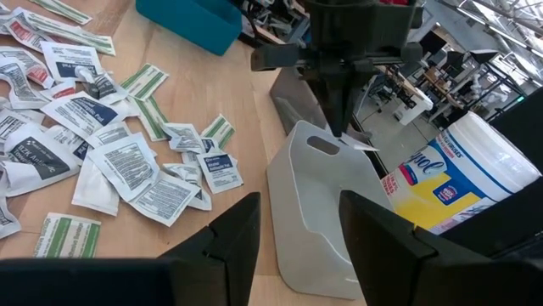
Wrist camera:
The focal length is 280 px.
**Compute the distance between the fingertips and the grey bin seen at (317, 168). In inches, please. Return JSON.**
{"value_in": 13}

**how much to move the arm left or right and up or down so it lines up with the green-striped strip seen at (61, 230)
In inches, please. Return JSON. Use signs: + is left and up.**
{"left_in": 7, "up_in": -3}

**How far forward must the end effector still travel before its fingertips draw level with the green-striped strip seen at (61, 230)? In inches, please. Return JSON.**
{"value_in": 3}

